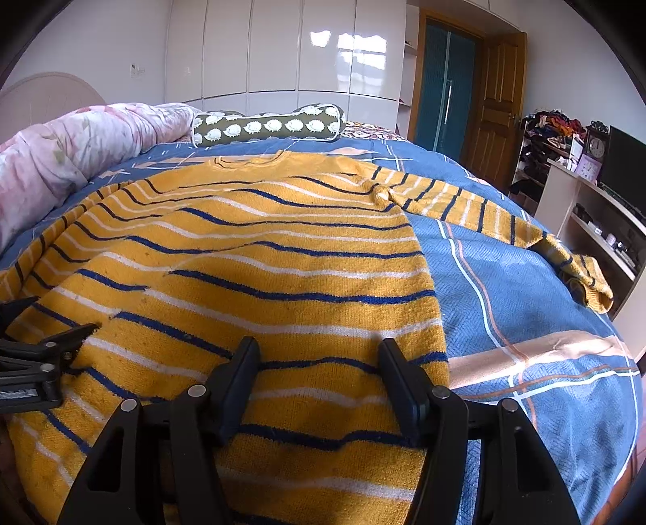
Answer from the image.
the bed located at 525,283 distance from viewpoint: 0.16 metres
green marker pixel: green marker not found
